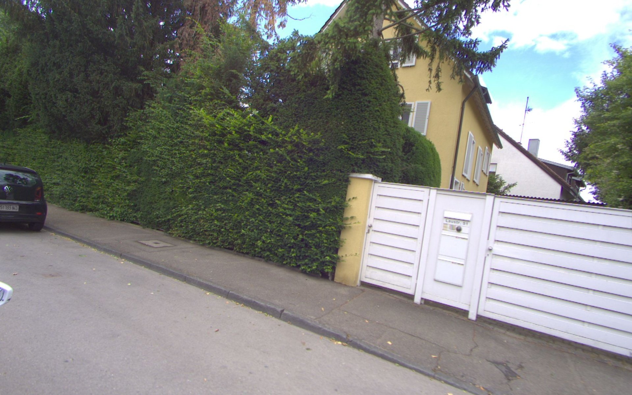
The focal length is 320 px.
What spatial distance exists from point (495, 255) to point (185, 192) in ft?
22.8

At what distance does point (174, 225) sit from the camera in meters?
8.54

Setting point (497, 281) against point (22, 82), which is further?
point (22, 82)

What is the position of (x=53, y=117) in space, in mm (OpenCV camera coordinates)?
(-9009, -2925, 11086)

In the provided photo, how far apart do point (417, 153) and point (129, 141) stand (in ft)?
27.5

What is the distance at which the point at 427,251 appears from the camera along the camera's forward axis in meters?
5.50

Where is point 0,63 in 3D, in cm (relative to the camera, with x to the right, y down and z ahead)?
(-1356, -591, 1391)

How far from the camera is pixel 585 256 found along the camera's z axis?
14.7 feet

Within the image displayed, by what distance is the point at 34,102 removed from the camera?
1248 centimetres

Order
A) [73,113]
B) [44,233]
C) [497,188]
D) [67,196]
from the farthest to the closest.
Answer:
[497,188], [67,196], [73,113], [44,233]

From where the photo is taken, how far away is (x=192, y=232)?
8.21 m

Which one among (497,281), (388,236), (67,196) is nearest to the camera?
(497,281)

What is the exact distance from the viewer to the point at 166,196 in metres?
8.67

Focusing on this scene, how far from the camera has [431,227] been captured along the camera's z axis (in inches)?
216

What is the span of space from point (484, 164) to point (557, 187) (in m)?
10.2

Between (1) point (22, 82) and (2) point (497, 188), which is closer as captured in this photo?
(1) point (22, 82)

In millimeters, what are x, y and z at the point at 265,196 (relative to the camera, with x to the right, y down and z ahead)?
(-1102, -195, 6870)

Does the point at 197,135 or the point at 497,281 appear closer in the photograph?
the point at 497,281

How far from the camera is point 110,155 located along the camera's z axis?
33.2 feet

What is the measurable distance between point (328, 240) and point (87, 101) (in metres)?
8.77

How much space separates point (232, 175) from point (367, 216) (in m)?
3.29

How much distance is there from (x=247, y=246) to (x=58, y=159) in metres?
9.77

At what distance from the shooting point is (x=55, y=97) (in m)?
10.2
